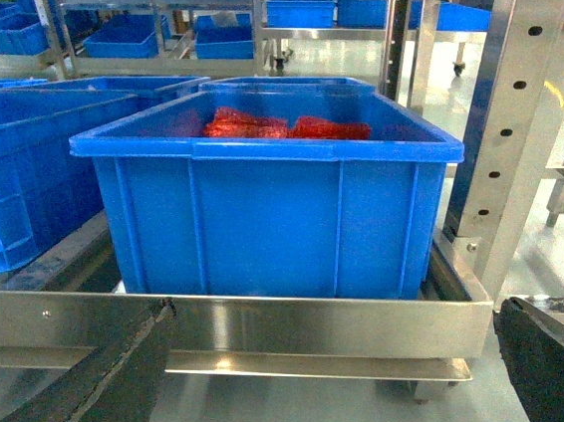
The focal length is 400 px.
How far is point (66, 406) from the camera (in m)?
0.065
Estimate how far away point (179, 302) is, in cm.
38.6
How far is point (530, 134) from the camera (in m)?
0.434
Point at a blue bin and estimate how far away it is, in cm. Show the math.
Pixel: (288, 218)
Endpoints: (102, 190), (440, 196)
Size in the image = √((440 − 102)² + (196 − 190)²) = 338 px
Actual size ≈ 31.5 cm
Distance = focal length × actual size / size in the image = 400 × 31.5 / 338 = 37.3 cm
